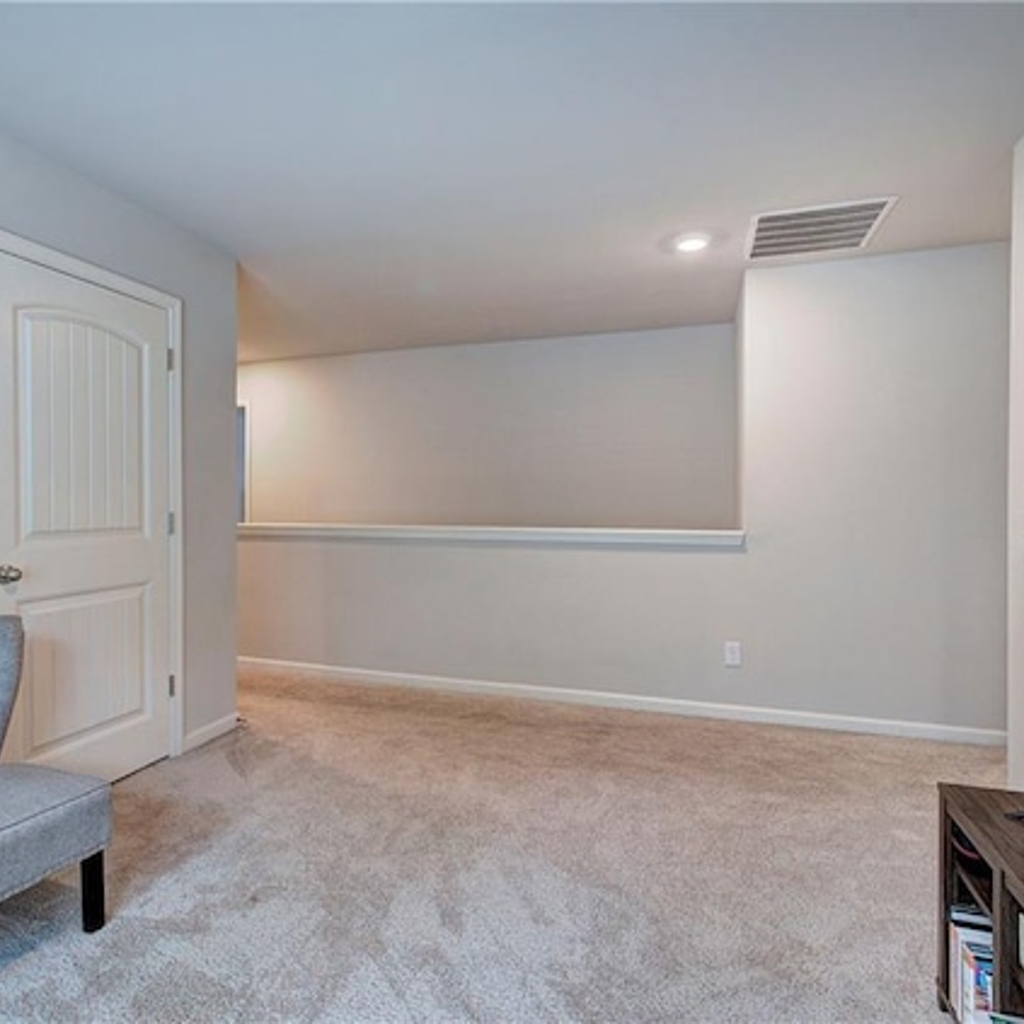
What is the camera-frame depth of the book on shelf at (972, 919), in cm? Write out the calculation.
Edge pixels: (947, 914), (991, 919)
Physical size across the view: about 9.2 cm
Apparent size = sqrt((991 - 947)^2 + (919 - 914)^2) = 44 px
Focal length: about 700 px
Distance from the camera = focal length * physical size / apparent size = 700 * 9.2 / 44 = 146.4 cm
